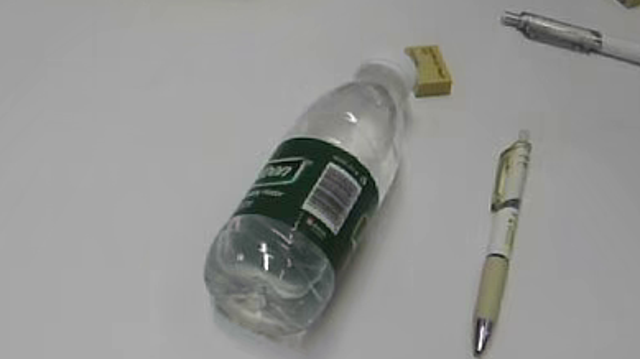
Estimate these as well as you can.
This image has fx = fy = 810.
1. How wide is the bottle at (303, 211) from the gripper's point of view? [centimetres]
5.6 centimetres
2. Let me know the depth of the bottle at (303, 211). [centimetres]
35.6 centimetres
